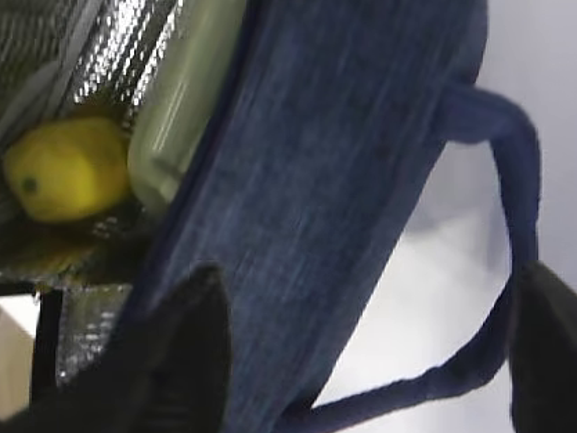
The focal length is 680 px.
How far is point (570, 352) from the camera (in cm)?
8.8
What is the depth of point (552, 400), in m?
0.094
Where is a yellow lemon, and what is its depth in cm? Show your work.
Pixel: (61, 168)
Edge pixels: (57, 121), (81, 219)
Size in pixels = sqrt((81 - 57)^2 + (219 - 121)^2) = 101 px
Physical size ≈ 4.4 cm
Distance = focal length * physical size / size in pixels = 680 * 4.4 / 101 = 29.6 cm
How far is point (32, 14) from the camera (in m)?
0.293
